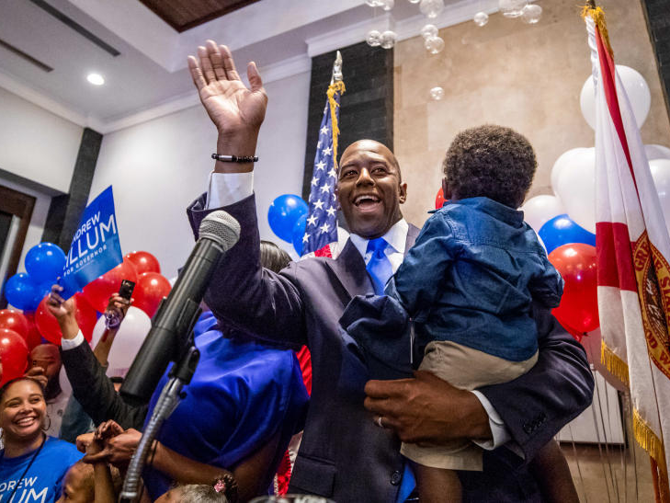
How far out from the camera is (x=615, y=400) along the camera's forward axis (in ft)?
9.76

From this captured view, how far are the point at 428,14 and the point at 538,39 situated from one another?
1.37 metres

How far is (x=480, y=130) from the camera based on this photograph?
127 cm

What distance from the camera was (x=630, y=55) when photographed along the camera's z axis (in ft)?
11.8

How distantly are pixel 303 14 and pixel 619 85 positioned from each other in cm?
347

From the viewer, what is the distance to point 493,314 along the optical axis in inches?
41.9

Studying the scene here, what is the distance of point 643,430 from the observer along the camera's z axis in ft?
5.05

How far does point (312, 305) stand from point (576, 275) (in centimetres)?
140

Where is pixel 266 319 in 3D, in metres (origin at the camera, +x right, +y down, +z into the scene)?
(-0.15, 0.15, 1.07)

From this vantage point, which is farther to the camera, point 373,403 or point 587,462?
point 587,462

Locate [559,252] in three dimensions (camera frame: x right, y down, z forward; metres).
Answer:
(0.96, 0.00, 2.19)

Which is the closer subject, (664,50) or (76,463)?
(76,463)

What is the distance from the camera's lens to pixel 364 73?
4.58 meters

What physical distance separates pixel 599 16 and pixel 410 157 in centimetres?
215

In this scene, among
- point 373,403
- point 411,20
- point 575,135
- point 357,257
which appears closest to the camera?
point 373,403

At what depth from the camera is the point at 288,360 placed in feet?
4.22

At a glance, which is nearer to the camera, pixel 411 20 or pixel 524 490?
pixel 524 490

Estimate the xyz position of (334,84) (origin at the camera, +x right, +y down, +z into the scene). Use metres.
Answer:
(-0.01, -1.21, 3.63)

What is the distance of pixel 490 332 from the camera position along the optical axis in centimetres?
103

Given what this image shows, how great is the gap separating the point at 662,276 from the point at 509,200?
0.87 metres

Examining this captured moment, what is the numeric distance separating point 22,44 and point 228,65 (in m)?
5.56

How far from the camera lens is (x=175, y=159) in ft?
19.2

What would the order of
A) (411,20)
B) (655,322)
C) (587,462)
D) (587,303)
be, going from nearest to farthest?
(655,322)
(587,303)
(587,462)
(411,20)
